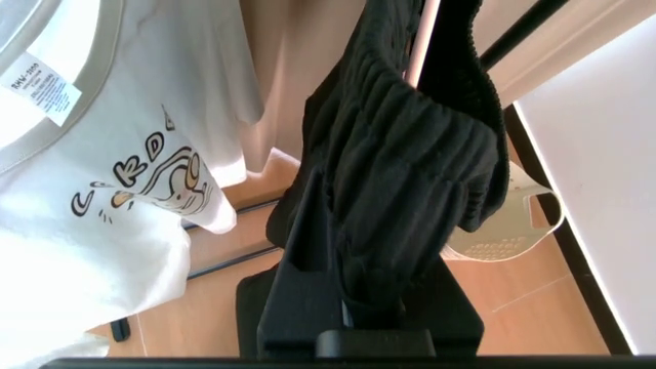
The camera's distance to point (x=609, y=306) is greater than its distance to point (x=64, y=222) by 0.99 m.
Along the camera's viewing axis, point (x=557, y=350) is 1.31 m out.
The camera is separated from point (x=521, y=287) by 1.39 m.
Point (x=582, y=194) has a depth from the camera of 1.34 m.
